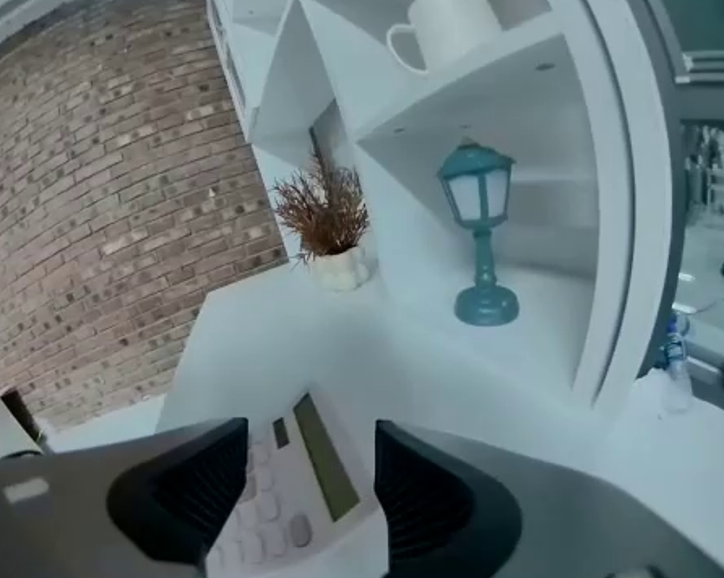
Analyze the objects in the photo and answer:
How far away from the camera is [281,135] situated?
863mm

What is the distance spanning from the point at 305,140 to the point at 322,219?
2.277 feet

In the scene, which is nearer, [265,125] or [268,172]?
[265,125]

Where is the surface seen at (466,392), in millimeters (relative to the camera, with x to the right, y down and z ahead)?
(87, 82, 188)

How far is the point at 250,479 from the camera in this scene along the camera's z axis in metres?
0.127

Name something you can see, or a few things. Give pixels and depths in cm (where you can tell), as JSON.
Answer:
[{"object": "vase", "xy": [343, 271], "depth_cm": 48.2}, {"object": "teal lantern", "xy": [484, 231], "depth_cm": 25.0}, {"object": "calculator", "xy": [280, 521], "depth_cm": 9.8}, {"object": "white mug", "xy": [452, 20]}]

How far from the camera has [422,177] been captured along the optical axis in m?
0.358

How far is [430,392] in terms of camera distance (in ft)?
0.649

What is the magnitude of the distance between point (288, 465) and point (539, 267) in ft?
1.450

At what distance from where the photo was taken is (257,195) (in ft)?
3.245

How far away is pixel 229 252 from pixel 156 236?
0.330m

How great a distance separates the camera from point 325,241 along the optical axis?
460mm

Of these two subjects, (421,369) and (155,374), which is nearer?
(421,369)

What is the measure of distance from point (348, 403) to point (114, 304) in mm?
1192

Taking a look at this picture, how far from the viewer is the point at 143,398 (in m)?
0.860

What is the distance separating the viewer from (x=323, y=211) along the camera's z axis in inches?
17.14

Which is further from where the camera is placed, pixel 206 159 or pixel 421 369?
pixel 206 159

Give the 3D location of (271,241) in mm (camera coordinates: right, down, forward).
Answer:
(-406, -225, 1062)
